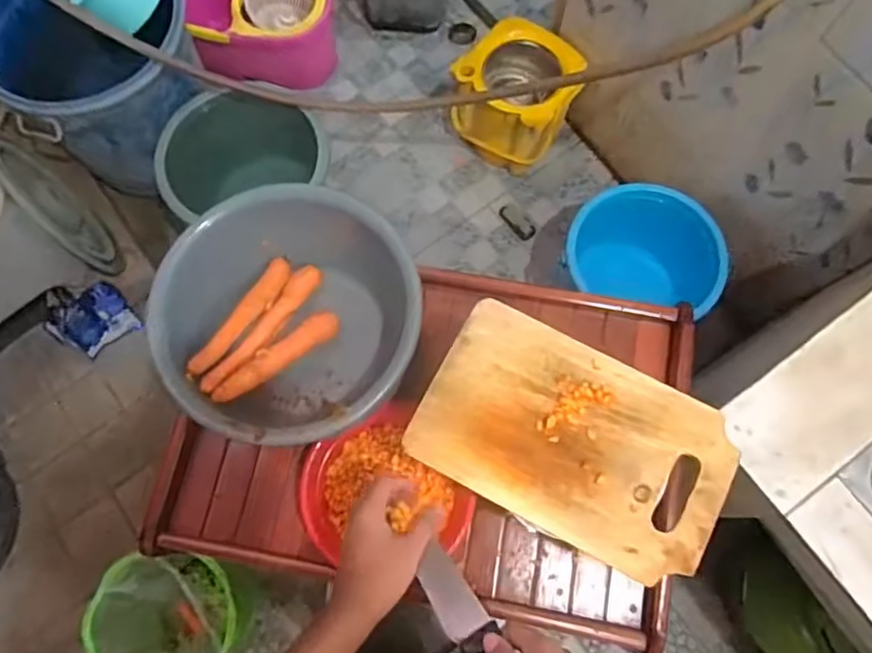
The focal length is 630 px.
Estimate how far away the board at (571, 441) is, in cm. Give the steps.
Endpoints: (432, 379), (718, 520)
True size ~ 30.9 cm
Size in the image = sqrt((718 - 432)**2 + (520 - 379)**2) = 319 px
Distance from the camera = focal length * true size / size in the image = 630 * 30.9 / 319 = 61.0 cm
